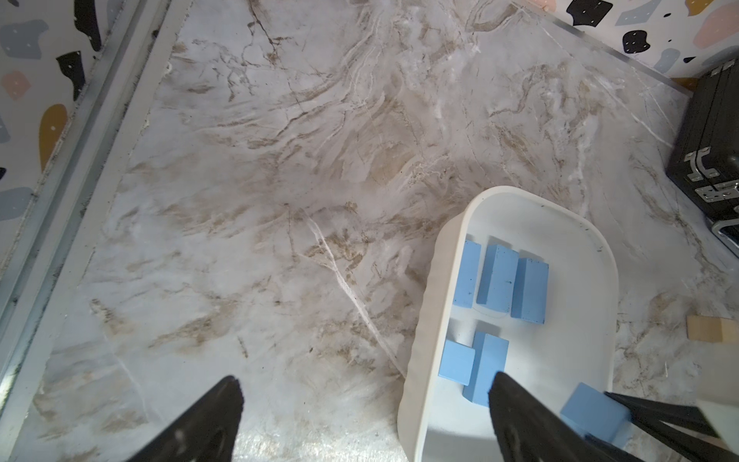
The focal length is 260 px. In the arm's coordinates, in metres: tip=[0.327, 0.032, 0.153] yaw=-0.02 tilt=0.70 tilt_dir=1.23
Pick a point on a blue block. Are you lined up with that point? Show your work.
Blue block: pixel (489, 345)
Where the gripper would land if lowered straight down: (324, 329)
Offset right in the picture ≈ 0.154 m
Offset up in the picture ≈ -0.017 m
Picture right, in the arm's axes = (cos(yaw), sin(yaw)) = (cos(-0.02), sin(-0.02)) = (1.000, -0.020)
Picture up, in the arm's axes = (-sin(yaw), cos(yaw)) = (0.020, 1.000)
Move = offset right · picture right + offset up · picture up = 0.154 · (1.000, -0.020) + (-0.017) · (0.020, 1.000) = (0.154, -0.020) m
Target = tip + move = (0.327, 0.032) + (0.154, -0.020) = (0.481, 0.012) m
Distance to move = √(0.154² + (-0.020)²) = 0.155 m
Lined up (within 0.02 m)? 0.155 ≥ 0.02, so no
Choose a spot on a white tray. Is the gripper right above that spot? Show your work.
White tray: pixel (560, 353)
Where the gripper would land if lowered straight down: (324, 329)
Offset right in the picture ≈ 0.230 m
Offset up in the picture ≈ -0.025 m
Picture right, in the arm's axes = (cos(yaw), sin(yaw)) = (cos(-0.02), sin(-0.02)) = (1.000, -0.020)
Picture up, in the arm's axes = (-sin(yaw), cos(yaw)) = (0.020, 1.000)
Move = offset right · picture right + offset up · picture up = 0.230 · (1.000, -0.020) + (-0.025) · (0.020, 1.000) = (0.230, -0.030) m
Target = tip + move = (0.327, 0.032) + (0.230, -0.030) = (0.557, 0.002) m
Distance to move = √(0.230² + (-0.030)²) = 0.232 m
Lined up (within 0.02 m)? 0.232 ≥ 0.02, so no
